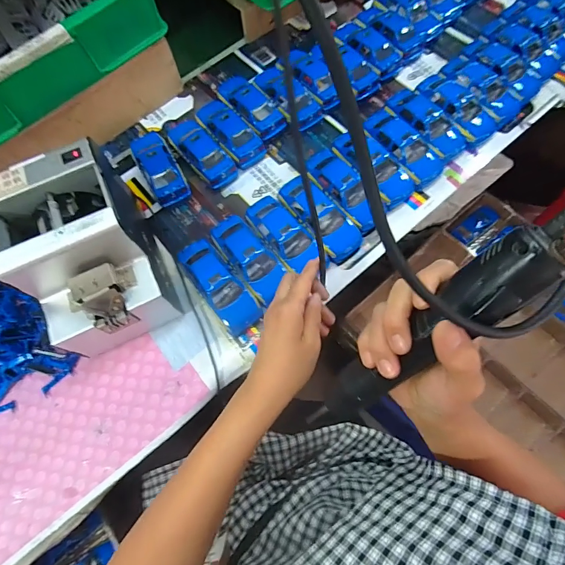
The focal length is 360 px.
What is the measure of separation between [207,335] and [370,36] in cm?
52.3

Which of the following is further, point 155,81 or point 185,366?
point 155,81

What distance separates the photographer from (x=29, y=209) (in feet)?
1.286

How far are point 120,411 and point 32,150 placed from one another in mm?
369

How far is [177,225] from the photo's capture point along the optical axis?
508mm

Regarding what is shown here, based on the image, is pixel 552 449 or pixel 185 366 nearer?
pixel 185 366

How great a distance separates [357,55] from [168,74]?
29.2 cm

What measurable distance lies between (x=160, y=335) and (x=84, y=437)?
13.9cm

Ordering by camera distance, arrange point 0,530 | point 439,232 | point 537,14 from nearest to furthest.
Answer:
point 0,530 < point 537,14 < point 439,232

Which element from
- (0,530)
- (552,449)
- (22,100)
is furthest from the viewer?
(552,449)

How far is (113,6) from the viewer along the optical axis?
0.437 meters

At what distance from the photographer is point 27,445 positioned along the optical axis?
41.8 centimetres

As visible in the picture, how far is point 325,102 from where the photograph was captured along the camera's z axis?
0.544 metres

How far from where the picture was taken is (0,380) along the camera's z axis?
0.436 meters

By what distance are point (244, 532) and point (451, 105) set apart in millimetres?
626

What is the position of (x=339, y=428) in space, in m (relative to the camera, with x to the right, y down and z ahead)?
(0.076, 0.195, 0.483)

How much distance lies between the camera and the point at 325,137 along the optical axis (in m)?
0.544

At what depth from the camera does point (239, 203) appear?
513 mm

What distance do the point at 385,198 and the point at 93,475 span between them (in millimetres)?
486

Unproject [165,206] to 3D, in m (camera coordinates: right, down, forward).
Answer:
(-0.166, -0.107, 0.513)

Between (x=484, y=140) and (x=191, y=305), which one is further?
(x=484, y=140)

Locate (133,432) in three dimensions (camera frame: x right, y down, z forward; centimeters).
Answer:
(-17.1, 17.2, 41.4)

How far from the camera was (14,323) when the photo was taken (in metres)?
0.439
